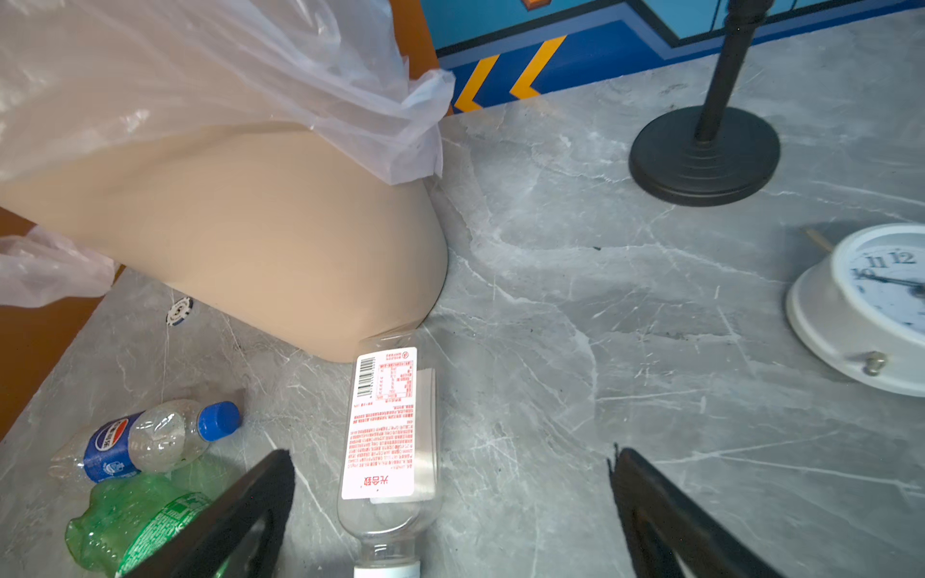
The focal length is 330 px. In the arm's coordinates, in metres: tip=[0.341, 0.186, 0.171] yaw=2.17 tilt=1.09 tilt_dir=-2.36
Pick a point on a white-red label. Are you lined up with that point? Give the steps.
White-red label: pixel (380, 434)
Where the gripper would land if lowered vertically: (524, 490)
Gap right in the image ~ -0.088 m
Gap up in the image ~ 0.031 m
Image right, in the arm's axes = (cos(yaw), sin(yaw)) = (cos(2.17), sin(2.17)) = (-0.564, 0.826)
Image up, in the arm's axes = (-sin(yaw), cos(yaw)) = (-0.826, -0.564)
Move = gap right * image right + gap up * image up = -0.088 * (-0.564, 0.826) + 0.031 * (-0.826, -0.564) = (0.024, -0.090) m
Target = tip + move = (0.341, 0.186) + (0.024, -0.090) = (0.365, 0.096) m
Length of the move = sqrt(0.024**2 + (-0.090)**2) = 0.093 m
Lined up (within 0.02 m)? 0.093 >= 0.02, so no
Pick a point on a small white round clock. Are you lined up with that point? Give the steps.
Small white round clock: pixel (833, 309)
Where the gripper would land if lowered vertically: (524, 490)
Gap right in the image ~ 0.193 m
Gap up in the image ~ 0.077 m
Image right, in the arm's axes = (cos(yaw), sin(yaw)) = (cos(2.17), sin(2.17)) = (-0.564, 0.826)
Image up, in the arm's axes = (-sin(yaw), cos(yaw)) = (-0.826, -0.564)
Move = gap right * image right + gap up * image up = 0.193 * (-0.564, 0.826) + 0.077 * (-0.826, -0.564) = (-0.172, 0.116) m
Target = tip + move = (0.341, 0.186) + (-0.172, 0.116) = (0.169, 0.302) m
Length of the move = sqrt((-0.172)**2 + 0.116**2) = 0.207 m
Lined up (within 0.02 m)? 0.207 >= 0.02, so no
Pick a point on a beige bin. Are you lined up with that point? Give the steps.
Beige bin: pixel (245, 213)
Where the gripper would land if lowered vertically: (524, 490)
Gap right in the image ~ -0.096 m
Gap up in the image ~ 0.103 m
Image right, in the arm's axes = (cos(yaw), sin(yaw)) = (cos(2.17), sin(2.17)) = (-0.564, 0.826)
Image up, in the arm's axes = (-sin(yaw), cos(yaw)) = (-0.826, -0.564)
Move = gap right * image right + gap up * image up = -0.096 * (-0.564, 0.826) + 0.103 * (-0.826, -0.564) = (-0.031, -0.137) m
Target = tip + move = (0.341, 0.186) + (-0.031, -0.137) = (0.310, 0.049) m
Length of the move = sqrt((-0.031)**2 + (-0.137)**2) = 0.140 m
Lined up (within 0.02 m)? 0.140 >= 0.02, so no
